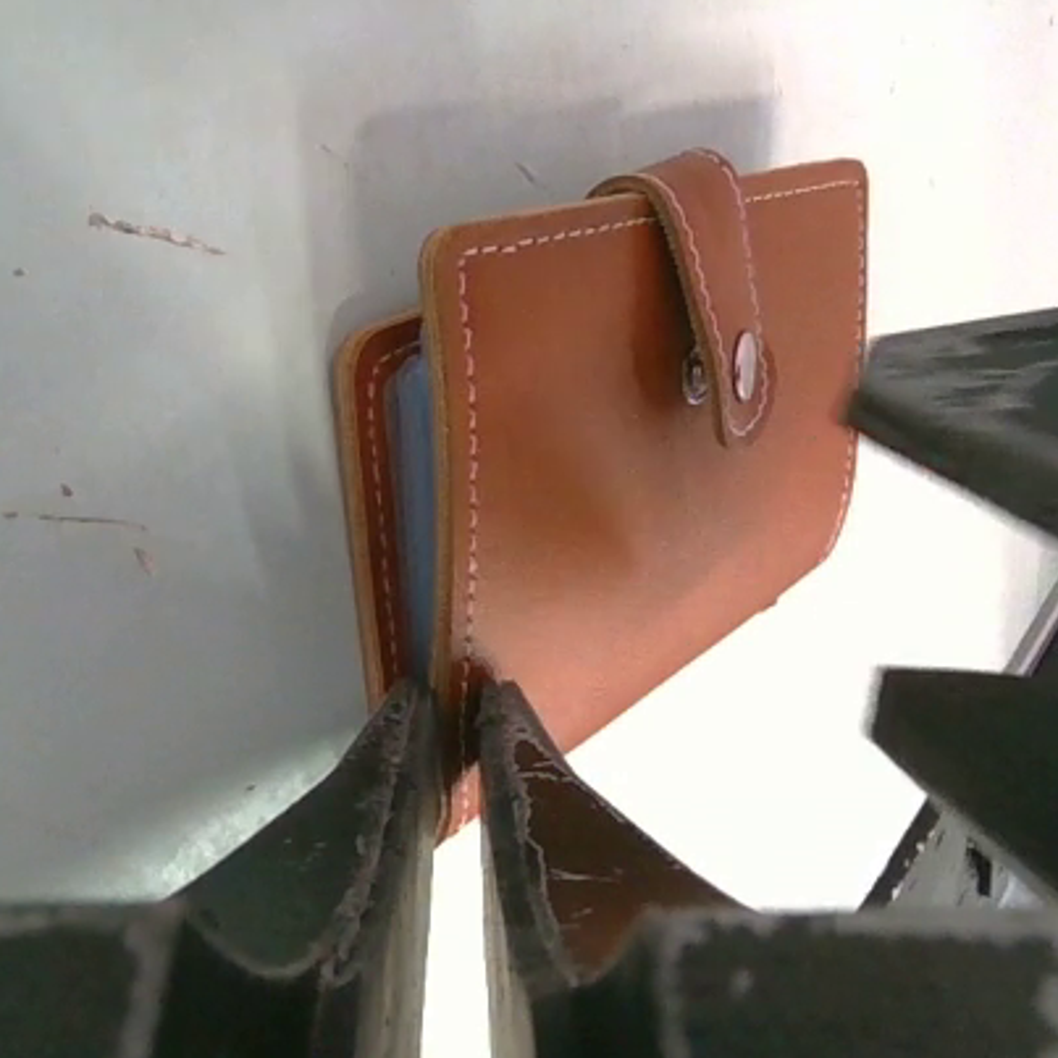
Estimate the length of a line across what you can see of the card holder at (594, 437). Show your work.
Real size ≈ 7.9 cm
Edge pixels: (601, 185), (601, 725)
Apparent size = 725 − 185 = 540 px
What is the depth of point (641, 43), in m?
0.160
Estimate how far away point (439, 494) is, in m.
0.132
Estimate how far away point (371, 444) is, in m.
0.134
